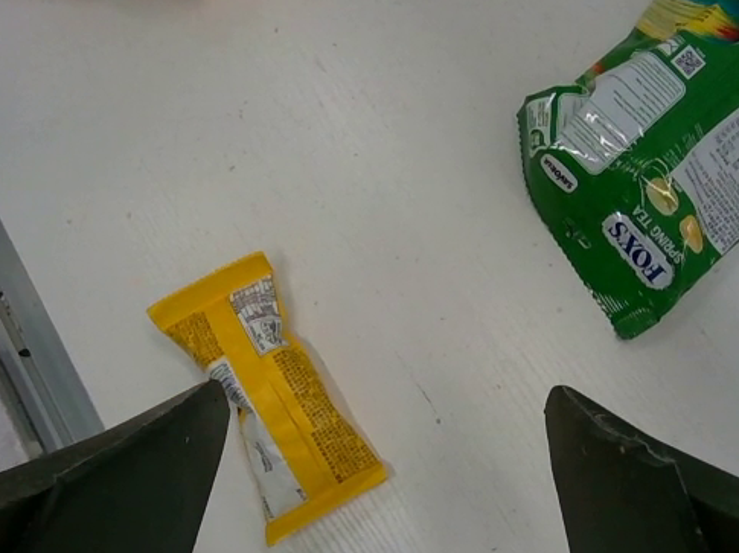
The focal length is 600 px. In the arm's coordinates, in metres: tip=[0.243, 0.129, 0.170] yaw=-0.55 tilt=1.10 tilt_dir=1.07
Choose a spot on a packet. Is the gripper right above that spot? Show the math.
Packet: pixel (703, 122)
Where the gripper would land: (429, 432)
Gap right in the picture ≈ 0.132 m
Gap up in the picture ≈ 0.142 m
Picture right, in the arm's axes = (cos(yaw), sin(yaw)) = (cos(-0.55), sin(-0.55)) = (0.853, -0.523)
Picture up, in the arm's axes = (-sin(yaw), cos(yaw)) = (0.523, 0.853)
Move = gap right · picture right + gap up · picture up = 0.132 · (0.853, -0.523) + 0.142 · (0.523, 0.853) = (0.187, 0.052) m
Target = tip + move = (0.243, 0.129) + (0.187, 0.052) = (0.430, 0.181) m
Length of the move = √(0.187² + 0.052²) = 0.194 m
Lined up (within 0.02 m)? 0.194 ≥ 0.02, so no
